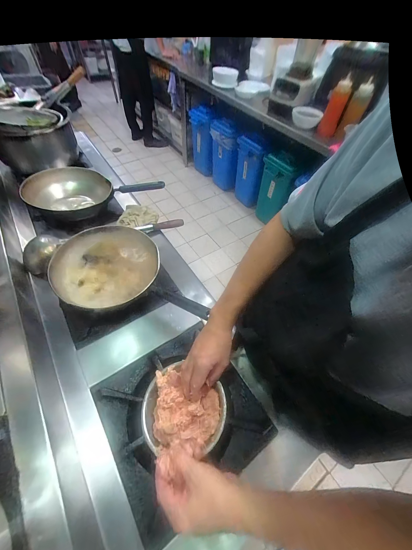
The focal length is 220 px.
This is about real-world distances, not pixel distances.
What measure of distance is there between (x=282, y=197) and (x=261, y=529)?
1811 millimetres

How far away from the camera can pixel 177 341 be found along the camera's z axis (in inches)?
22.75

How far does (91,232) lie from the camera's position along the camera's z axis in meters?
0.651

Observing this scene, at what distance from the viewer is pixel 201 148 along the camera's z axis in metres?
2.155

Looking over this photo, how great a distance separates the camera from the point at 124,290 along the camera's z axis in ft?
1.928

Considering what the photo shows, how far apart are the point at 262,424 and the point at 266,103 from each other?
5.612 feet

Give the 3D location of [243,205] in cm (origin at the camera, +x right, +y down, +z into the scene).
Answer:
(35.6, -66.5, 209.4)

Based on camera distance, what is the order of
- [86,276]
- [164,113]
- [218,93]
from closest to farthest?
[86,276]
[218,93]
[164,113]

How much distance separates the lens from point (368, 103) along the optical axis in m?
1.019

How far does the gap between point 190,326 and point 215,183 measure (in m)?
1.890

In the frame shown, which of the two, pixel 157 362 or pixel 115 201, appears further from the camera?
pixel 115 201

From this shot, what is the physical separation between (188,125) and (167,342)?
209.2cm

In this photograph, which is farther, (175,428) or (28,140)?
(28,140)

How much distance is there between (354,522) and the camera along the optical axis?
0.824ft

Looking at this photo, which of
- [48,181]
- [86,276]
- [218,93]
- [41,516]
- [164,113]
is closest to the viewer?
[41,516]

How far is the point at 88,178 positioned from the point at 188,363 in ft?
2.672

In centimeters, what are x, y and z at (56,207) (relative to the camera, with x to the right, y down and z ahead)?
(-51.4, -23.2, 75.2)

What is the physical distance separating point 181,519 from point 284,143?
1.704 meters

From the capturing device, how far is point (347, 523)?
0.829 feet

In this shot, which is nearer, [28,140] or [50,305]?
[50,305]

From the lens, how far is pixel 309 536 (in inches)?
10.02

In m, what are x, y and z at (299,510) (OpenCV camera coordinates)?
(0.118, 0.298, 0.277)

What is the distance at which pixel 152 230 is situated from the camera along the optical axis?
799mm
